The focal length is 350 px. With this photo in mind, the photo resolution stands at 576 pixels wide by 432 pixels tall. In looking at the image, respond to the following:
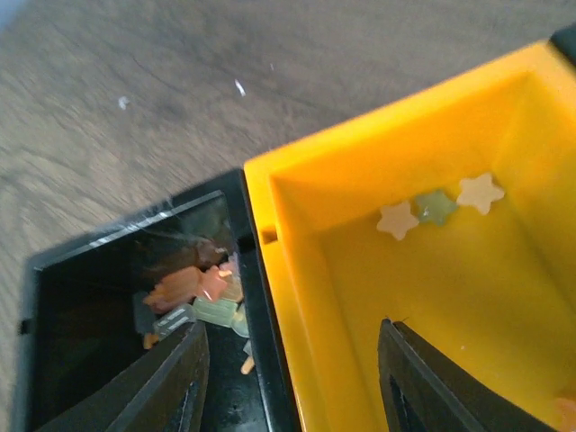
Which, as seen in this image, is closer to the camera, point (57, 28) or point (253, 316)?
point (253, 316)

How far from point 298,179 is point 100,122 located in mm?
248

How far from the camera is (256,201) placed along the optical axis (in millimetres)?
136

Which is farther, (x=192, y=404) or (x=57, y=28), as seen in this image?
(x=57, y=28)

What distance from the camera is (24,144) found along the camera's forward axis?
34.1 cm

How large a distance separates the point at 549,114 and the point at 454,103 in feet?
0.103

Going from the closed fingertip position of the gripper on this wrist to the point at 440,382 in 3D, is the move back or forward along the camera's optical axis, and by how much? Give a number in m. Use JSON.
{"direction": "back", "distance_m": 0.033}

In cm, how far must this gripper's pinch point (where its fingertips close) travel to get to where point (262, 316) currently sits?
2.7

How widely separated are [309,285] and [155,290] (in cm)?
12.3

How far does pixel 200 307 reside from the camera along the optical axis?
0.682 ft

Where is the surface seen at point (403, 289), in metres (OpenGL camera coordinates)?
(0.061, -0.038, -0.181)

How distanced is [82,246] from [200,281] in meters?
0.067

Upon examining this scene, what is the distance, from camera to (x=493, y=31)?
0.217 meters

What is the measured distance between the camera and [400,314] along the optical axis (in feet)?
0.581

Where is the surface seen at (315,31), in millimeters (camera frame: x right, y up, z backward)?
(22, 141, -266)

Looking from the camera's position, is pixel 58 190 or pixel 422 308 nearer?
pixel 422 308

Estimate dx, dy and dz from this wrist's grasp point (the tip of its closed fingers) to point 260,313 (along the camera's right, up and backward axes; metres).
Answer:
(-0.010, 0.001, -0.026)

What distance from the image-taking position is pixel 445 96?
12.8 cm

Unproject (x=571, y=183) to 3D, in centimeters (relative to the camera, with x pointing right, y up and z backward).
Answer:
(10.2, 1.2, -12.4)

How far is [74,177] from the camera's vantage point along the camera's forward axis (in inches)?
11.78

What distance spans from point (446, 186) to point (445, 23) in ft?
0.397

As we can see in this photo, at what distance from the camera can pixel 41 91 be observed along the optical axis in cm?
36.4

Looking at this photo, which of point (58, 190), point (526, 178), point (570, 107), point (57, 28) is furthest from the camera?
point (57, 28)

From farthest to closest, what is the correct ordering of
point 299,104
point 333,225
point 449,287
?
point 299,104 → point 333,225 → point 449,287

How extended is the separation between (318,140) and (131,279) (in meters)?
0.136

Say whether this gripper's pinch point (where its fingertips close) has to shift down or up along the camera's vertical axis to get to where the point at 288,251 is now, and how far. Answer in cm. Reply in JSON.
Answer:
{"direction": "up", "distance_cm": 2.2}

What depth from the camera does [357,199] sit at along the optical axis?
17.8 centimetres
